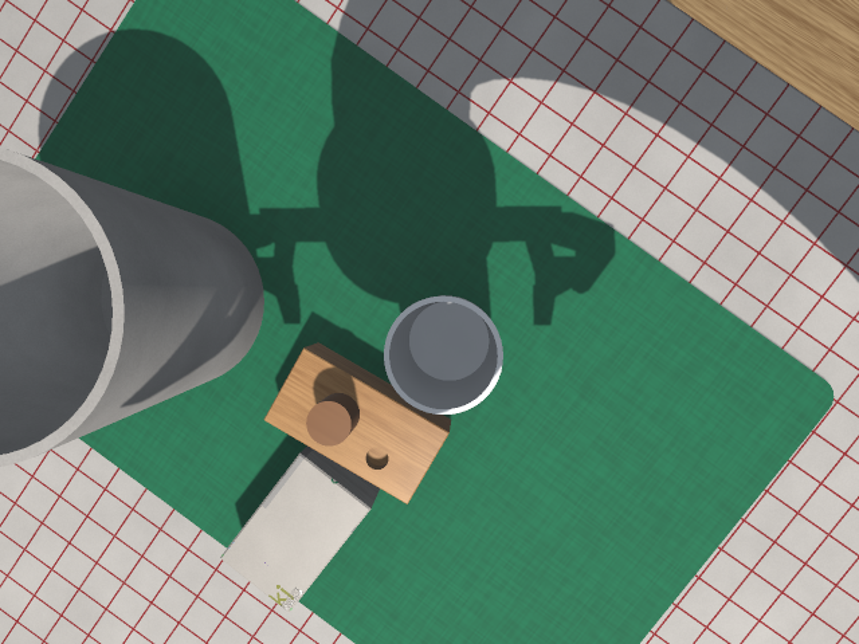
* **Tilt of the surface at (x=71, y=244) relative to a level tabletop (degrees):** 88
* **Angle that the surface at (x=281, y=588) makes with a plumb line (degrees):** 90
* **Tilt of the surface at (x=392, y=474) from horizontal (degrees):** 1
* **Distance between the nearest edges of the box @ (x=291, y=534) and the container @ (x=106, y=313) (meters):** 0.054
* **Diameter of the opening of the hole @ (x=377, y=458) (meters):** 0.011
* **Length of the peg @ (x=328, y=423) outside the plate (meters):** 0.020
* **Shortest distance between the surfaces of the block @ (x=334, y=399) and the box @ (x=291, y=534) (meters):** 0.004
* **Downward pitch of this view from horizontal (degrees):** 85
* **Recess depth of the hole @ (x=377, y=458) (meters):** 0.006
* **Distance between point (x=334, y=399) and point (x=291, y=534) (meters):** 0.072
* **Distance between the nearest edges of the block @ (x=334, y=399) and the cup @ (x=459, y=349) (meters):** 0.012
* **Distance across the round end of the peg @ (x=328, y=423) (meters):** 0.020
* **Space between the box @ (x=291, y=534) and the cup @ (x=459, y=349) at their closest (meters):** 0.059
